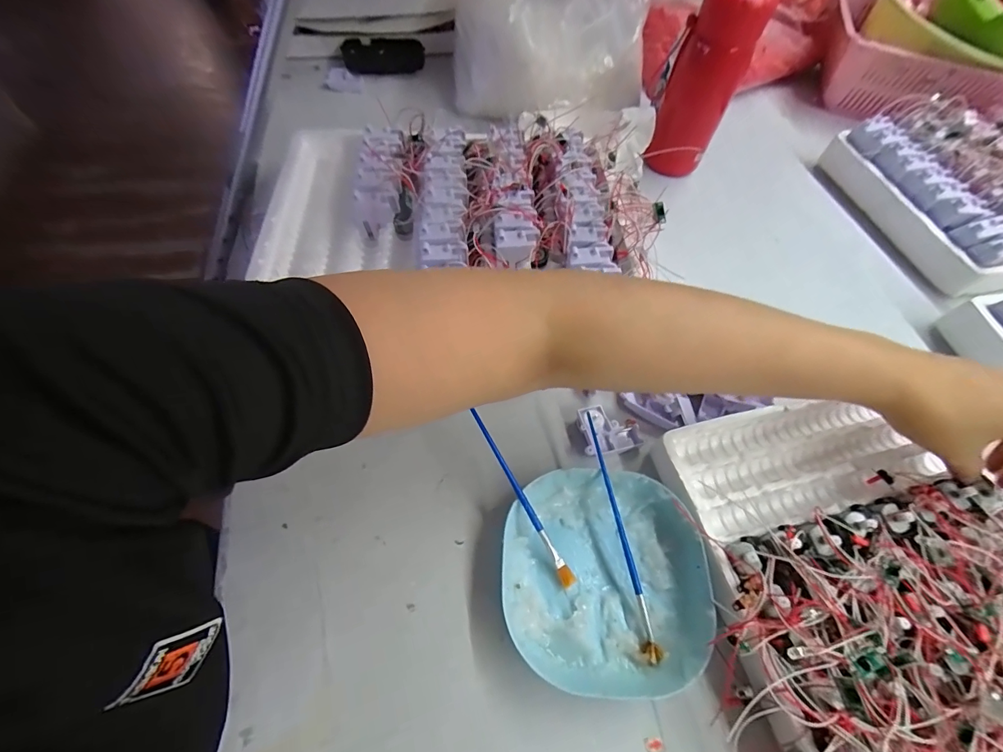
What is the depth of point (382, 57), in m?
0.608
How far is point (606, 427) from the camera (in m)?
0.330
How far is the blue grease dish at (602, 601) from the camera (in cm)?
28.3
